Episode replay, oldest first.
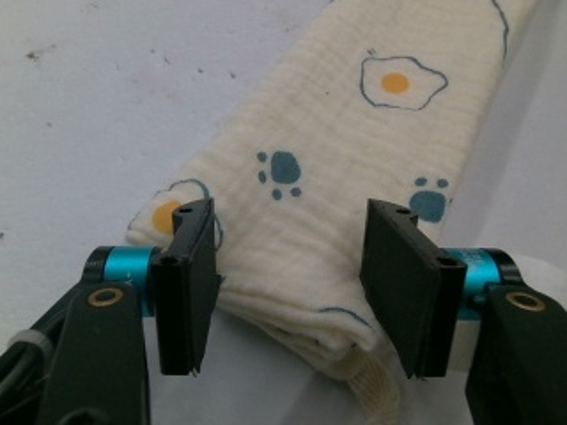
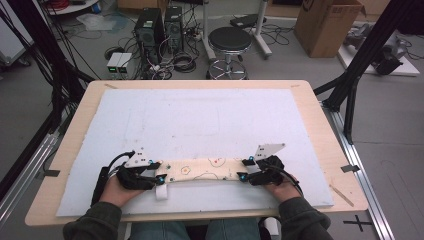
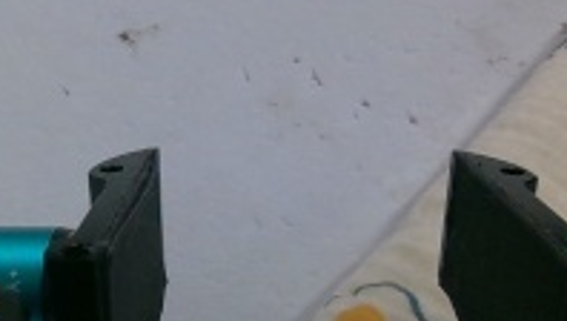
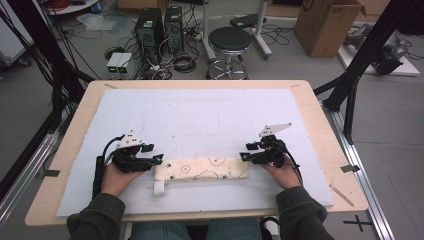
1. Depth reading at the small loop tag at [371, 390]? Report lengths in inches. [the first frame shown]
3.5 in
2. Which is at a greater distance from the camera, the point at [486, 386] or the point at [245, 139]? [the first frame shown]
the point at [245, 139]
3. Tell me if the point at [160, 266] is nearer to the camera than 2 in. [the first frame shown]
nope
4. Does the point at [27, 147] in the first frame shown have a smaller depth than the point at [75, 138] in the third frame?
yep
